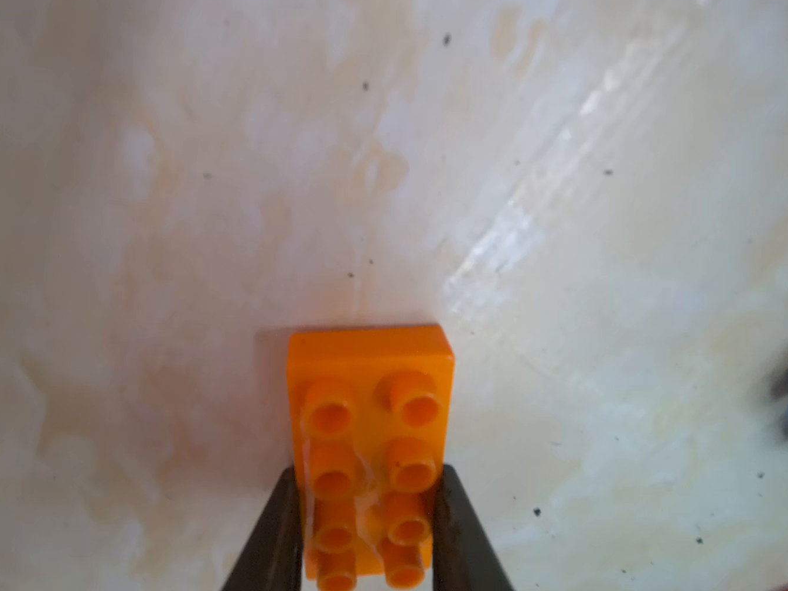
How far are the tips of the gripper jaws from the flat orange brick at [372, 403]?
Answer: 34 mm
